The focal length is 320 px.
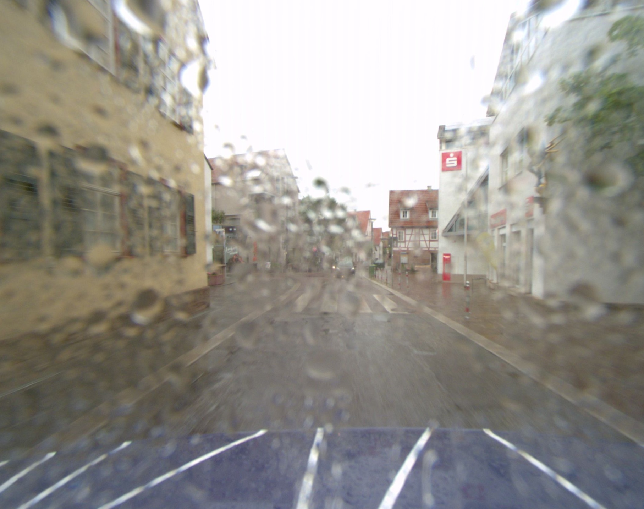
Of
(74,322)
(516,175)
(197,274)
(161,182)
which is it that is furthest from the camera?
(516,175)

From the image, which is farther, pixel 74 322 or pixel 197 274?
pixel 197 274

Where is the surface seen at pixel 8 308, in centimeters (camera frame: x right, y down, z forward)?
(-369, 64, 376)

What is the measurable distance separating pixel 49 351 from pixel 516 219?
566 inches

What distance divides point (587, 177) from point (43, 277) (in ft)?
41.7

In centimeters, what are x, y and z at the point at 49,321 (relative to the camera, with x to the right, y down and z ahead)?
(-366, 89, 428)

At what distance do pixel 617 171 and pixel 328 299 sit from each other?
31.5ft

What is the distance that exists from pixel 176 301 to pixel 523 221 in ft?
39.1

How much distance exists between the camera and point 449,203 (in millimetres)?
21373

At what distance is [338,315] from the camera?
8840 mm

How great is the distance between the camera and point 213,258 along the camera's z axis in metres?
36.0

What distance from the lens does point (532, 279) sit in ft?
37.5

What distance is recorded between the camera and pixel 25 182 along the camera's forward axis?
13.0 feet

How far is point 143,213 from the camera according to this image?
252 inches

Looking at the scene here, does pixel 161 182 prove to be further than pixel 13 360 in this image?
Yes

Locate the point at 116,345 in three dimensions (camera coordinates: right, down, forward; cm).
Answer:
(-353, 156, 546)

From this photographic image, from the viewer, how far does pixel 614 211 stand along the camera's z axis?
9281mm

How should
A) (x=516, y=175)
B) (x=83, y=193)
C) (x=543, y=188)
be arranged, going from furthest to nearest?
(x=516, y=175)
(x=543, y=188)
(x=83, y=193)

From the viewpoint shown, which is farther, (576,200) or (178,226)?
(576,200)

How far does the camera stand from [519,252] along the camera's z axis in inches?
527

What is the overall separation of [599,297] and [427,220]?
30.7 meters

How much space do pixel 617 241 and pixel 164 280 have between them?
39.9 feet

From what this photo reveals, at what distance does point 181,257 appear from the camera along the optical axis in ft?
25.9
